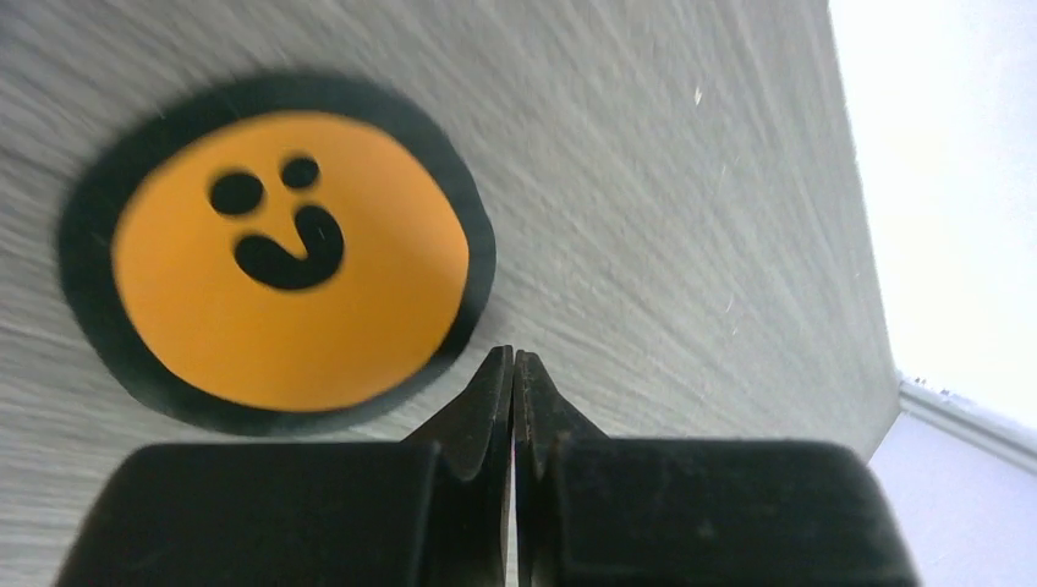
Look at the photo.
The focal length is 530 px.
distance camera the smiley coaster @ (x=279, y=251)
I'd estimate 10.6 centimetres.
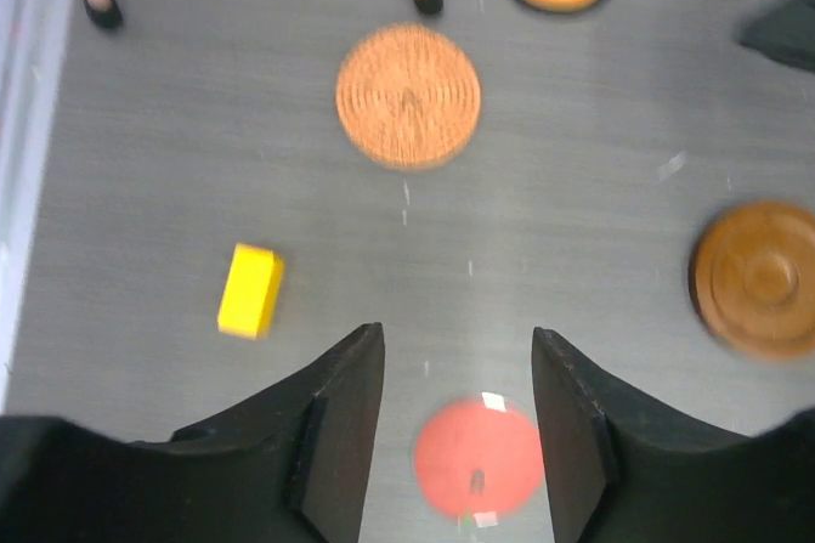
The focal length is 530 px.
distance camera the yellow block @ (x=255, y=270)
I'd estimate 32.3 centimetres.
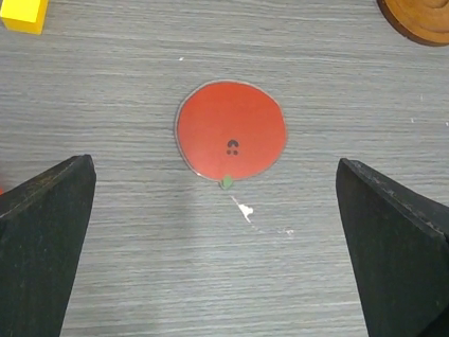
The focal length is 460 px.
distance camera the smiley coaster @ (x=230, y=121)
I'd estimate 35.8 centimetres.
